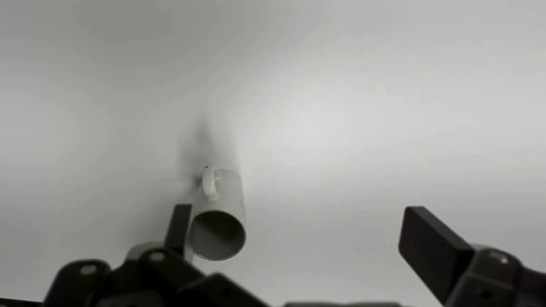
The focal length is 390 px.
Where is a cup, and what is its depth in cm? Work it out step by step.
Location: (221, 237)
Edge pixels: (215, 260), (223, 168)
Apparent size = sqrt((223 - 215)**2 + (260 - 168)**2) = 92 px
Physical size ~ 14.0 cm
Distance = focal length * physical size / apparent size = 390 * 14.0 / 92 = 59.3 cm
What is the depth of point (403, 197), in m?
0.621
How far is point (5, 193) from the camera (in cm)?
65.6
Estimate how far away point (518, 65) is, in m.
0.513
